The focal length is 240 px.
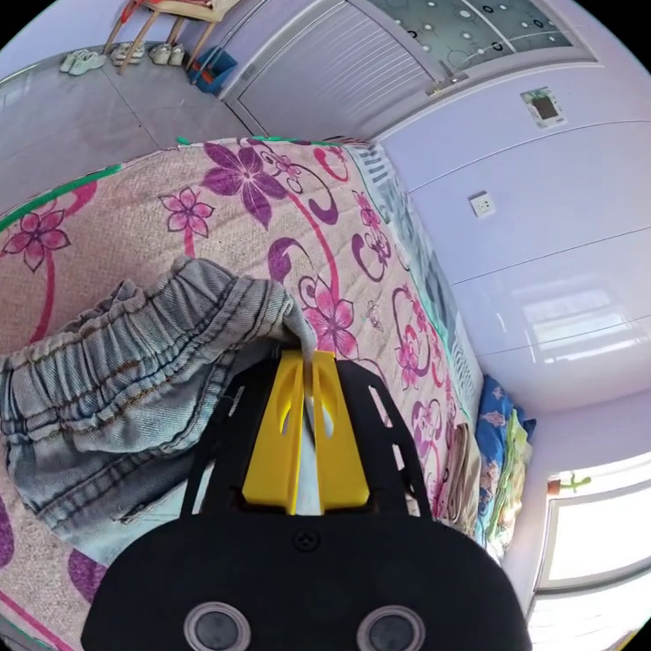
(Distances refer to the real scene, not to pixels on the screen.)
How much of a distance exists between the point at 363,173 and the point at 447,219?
67.9 centimetres

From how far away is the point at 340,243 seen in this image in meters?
0.486

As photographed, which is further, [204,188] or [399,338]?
[399,338]

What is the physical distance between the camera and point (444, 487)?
0.657 meters

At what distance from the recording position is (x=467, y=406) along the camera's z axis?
115.5 centimetres

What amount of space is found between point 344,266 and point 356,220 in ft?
0.572

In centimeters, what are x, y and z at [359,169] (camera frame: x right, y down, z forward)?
(10.9, -49.5, 69.1)

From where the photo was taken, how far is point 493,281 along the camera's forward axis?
1208mm

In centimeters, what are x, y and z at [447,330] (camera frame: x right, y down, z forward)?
(54.5, 1.2, 101.7)

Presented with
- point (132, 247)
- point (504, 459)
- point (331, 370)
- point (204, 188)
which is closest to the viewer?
point (331, 370)

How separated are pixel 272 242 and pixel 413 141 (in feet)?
3.791

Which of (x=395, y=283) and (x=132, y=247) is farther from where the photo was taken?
(x=395, y=283)

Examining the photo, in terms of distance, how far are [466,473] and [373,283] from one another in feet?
2.435

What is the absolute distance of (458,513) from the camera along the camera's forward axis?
566mm

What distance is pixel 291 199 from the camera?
39.0 centimetres

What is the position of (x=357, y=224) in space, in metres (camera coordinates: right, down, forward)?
(0.078, -0.244, 0.568)

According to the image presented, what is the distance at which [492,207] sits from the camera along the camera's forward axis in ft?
3.287

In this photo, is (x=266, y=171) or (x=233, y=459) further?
(x=266, y=171)

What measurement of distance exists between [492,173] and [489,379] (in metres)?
1.295

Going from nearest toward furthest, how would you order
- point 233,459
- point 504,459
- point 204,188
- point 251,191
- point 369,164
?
1. point 233,459
2. point 204,188
3. point 251,191
4. point 369,164
5. point 504,459

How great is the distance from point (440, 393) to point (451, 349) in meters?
0.369

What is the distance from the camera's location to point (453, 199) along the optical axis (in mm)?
1076

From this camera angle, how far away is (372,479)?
6.2 cm
